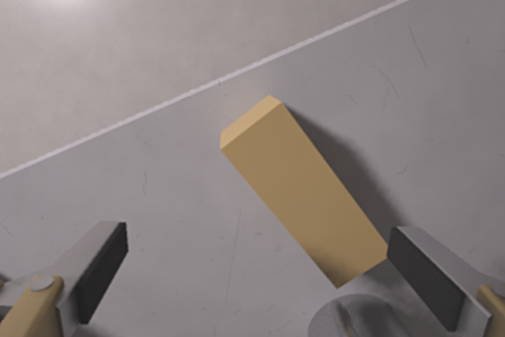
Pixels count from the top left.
Ignoring sideways offset, the block near (302,192) is ahead of the fingertips along the approach axis by 6.3 centimetres.
The fingertips would draw level with the surface at (198,108) after a forward move of 10.4 centimetres.
Getting the TCP in line with the surface at (370,125) takes 8.3 centimetres right and 1.8 centimetres up.
The block near (302,192) lies to the gripper's right.
